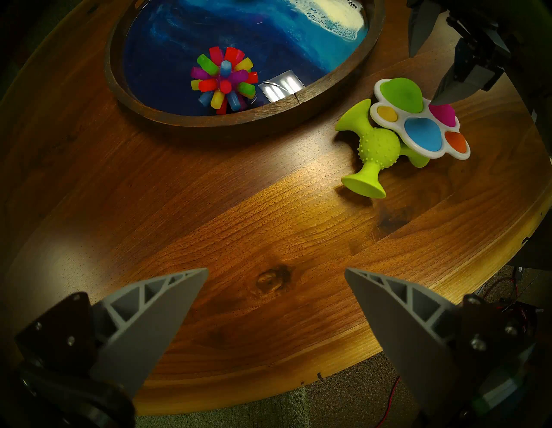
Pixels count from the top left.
distance from camera to pixel (102, 106)? Reply in plain English.
Answer:
Seen from the camera, pixel (102, 106) lies at a depth of 29.2 centimetres.
Report the depth value at pixel (406, 48). Reply in plain English.
Answer:
In camera coordinates, pixel (406, 48) has a depth of 25.8 centimetres.
Let me know whether pixel (368, 216) is farther from the camera than 40 centimetres. (yes/no)
Answer:
No.
